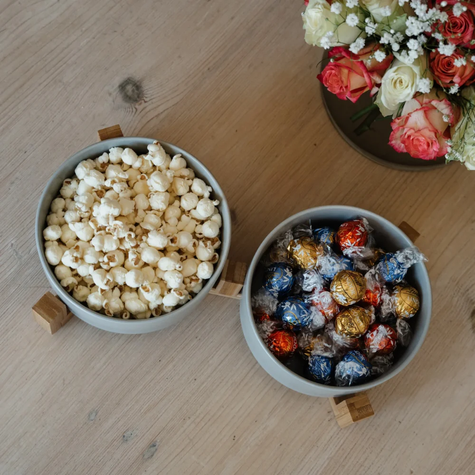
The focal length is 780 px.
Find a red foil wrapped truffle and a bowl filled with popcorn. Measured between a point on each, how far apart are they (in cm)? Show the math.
Red foil wrapped truffle: pixel (352, 234), depth ≈ 61.8 cm
Bowl filled with popcorn: pixel (132, 233), depth ≈ 60.5 cm
Offset in the image plane ≈ 17.2 cm
Depth offset = 61.8 - 60.5 = 1.3 cm
Total distance = √(offset in the image plane² + depth offset²) = √(17.2² + 1.3²) = 17.2 cm
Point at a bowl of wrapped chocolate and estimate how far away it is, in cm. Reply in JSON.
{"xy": [336, 301], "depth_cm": 61.7}
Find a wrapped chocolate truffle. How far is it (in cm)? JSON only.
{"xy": [398, 263], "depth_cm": 62.1}
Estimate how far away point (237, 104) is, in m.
0.70
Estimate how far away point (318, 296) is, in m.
0.62
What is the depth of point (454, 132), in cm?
56.1
